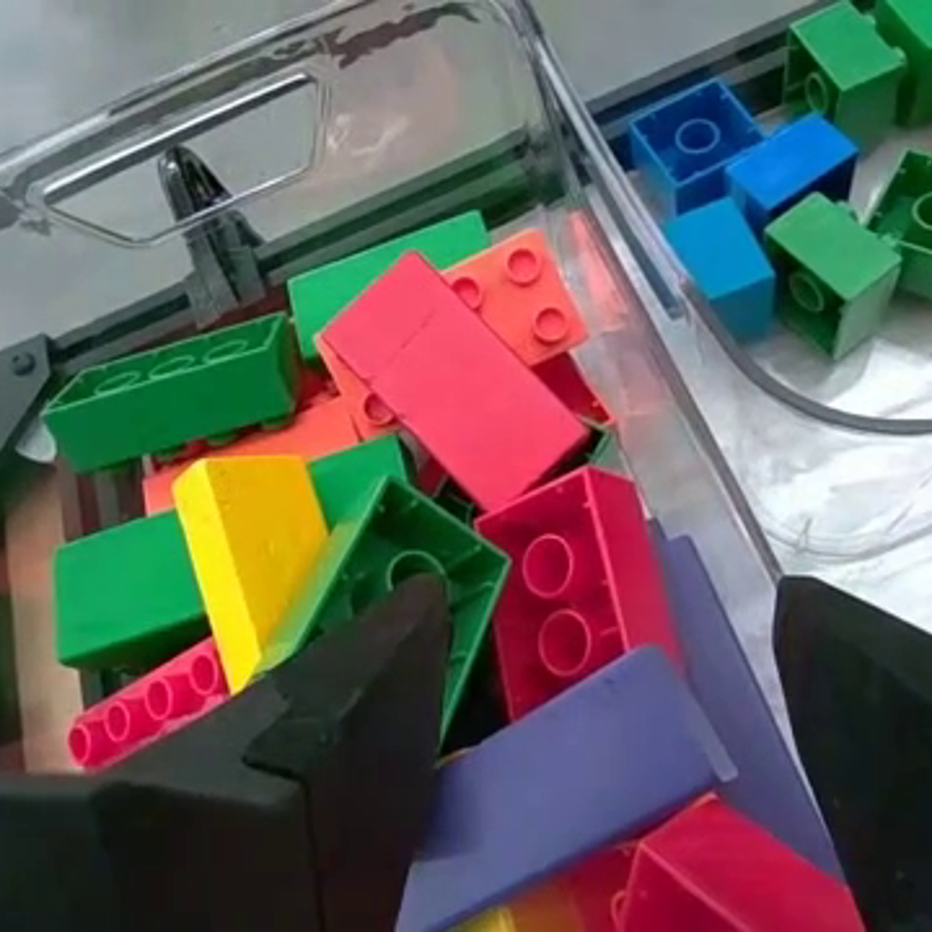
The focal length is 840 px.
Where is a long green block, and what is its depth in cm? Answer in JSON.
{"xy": [205, 387], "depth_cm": 22.3}
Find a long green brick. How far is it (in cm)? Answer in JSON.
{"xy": [446, 242], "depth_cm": 24.1}
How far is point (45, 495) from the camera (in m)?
0.28
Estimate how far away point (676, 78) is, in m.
0.28
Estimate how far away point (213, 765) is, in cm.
6.1
